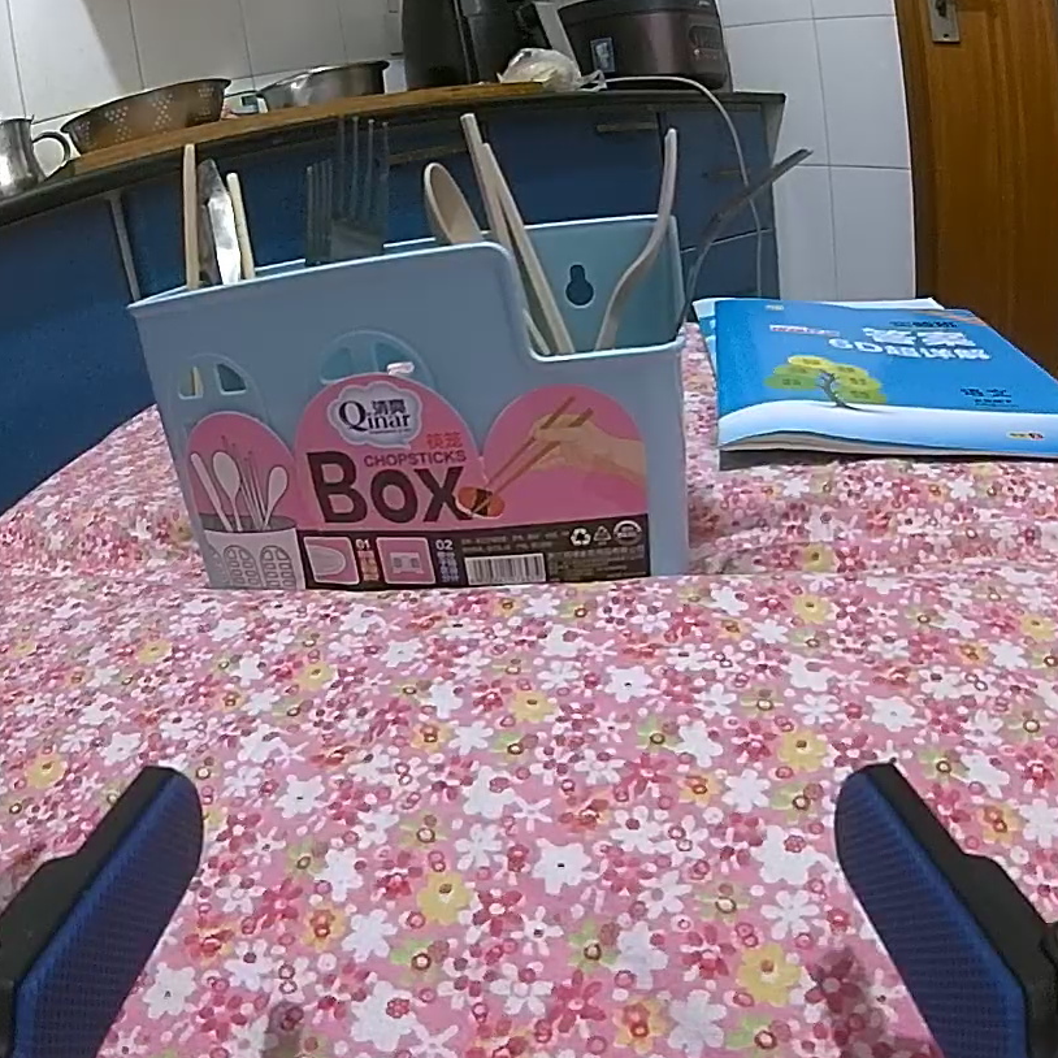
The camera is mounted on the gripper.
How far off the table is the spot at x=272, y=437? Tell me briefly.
It's 2.1 inches up.
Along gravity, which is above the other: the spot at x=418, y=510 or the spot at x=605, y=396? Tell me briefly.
It's the spot at x=605, y=396.
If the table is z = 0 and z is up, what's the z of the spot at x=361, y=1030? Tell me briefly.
It's 0.0 inches up.
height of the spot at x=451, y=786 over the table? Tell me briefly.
It's 0.0 inches up.
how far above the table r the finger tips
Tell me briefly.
The drop is 1.6 inches.
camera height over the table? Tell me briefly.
The camera is at 5.4 inches.
